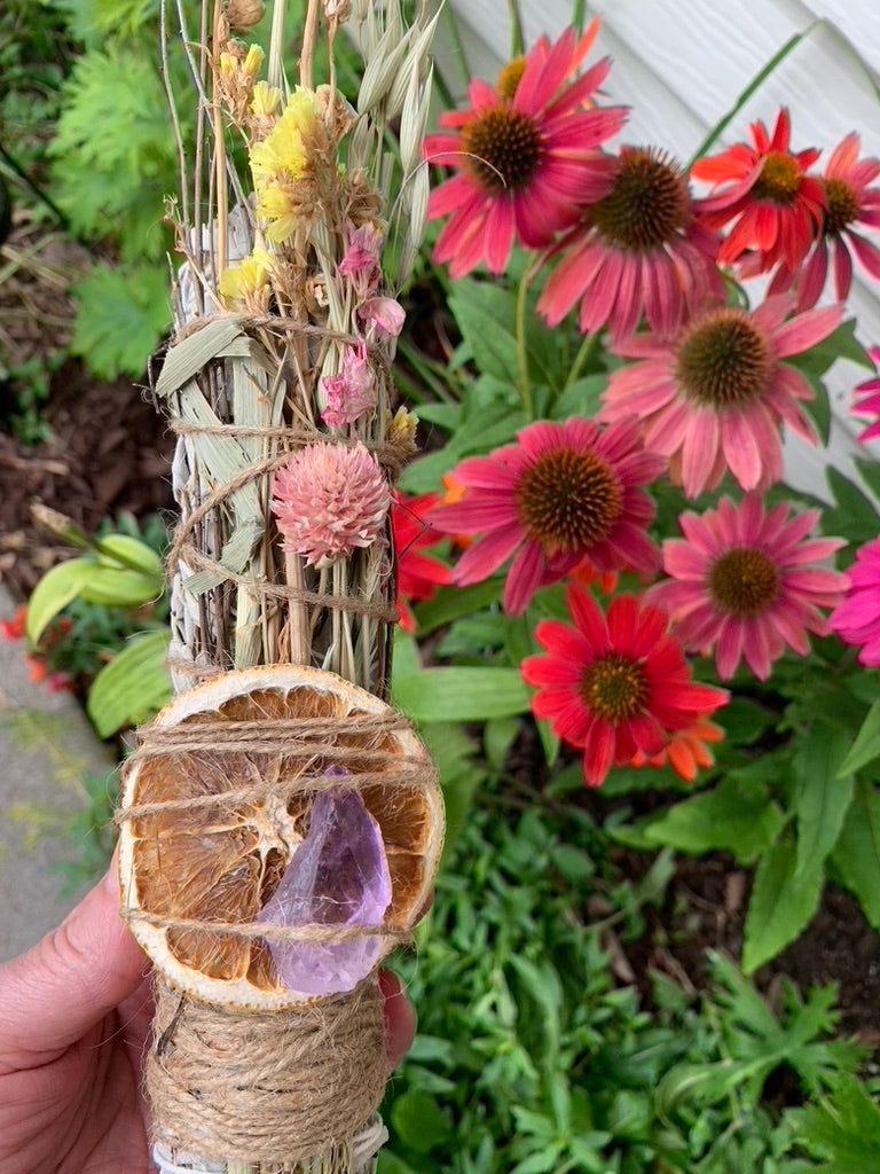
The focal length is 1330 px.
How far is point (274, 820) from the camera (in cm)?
29.9
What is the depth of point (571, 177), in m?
0.379
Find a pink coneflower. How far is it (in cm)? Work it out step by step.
Position in the image: (523, 156)
Edges: (449, 274), (597, 22)
Apparent size = sqrt((597 - 449)^2 + (274 - 22)^2) = 292 px
True size: about 8.4 cm
Depth = focal length * true size / apparent size = 1330 * 8.4 / 292 = 38.3 cm
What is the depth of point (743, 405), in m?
0.392
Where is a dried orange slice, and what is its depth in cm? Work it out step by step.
Position in the image: (258, 819)
Edges: (143, 947), (374, 696)
Apparent size = sqrt((374 - 143)^2 + (947 - 696)^2) = 341 px
True size: about 7.6 cm
Depth = focal length * true size / apparent size = 1330 * 7.6 / 341 = 29.6 cm
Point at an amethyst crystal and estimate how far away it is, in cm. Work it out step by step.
Position in the image: (331, 895)
Edges: (314, 992), (350, 788)
Apparent size = sqrt((350 - 314)^2 + (992 - 788)^2) = 207 px
True size: about 4.6 cm
Depth = focal length * true size / apparent size = 1330 * 4.6 / 207 = 29.6 cm
